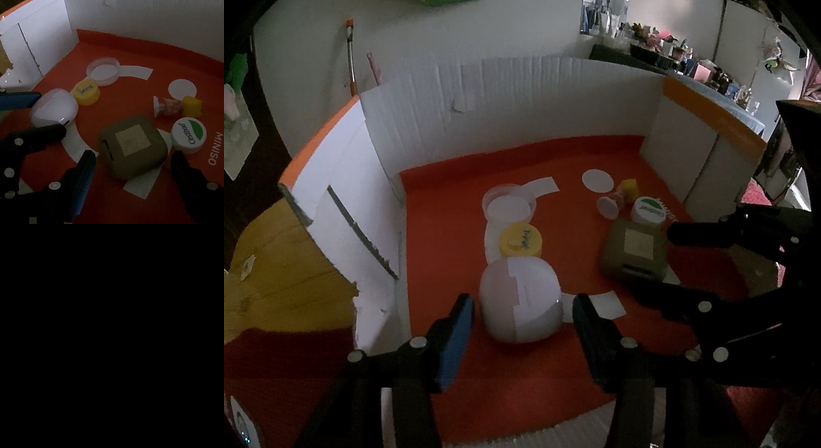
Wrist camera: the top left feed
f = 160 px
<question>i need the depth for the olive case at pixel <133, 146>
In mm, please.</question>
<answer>122 mm.</answer>
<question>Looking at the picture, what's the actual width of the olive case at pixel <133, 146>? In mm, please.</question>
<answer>48 mm.</answer>
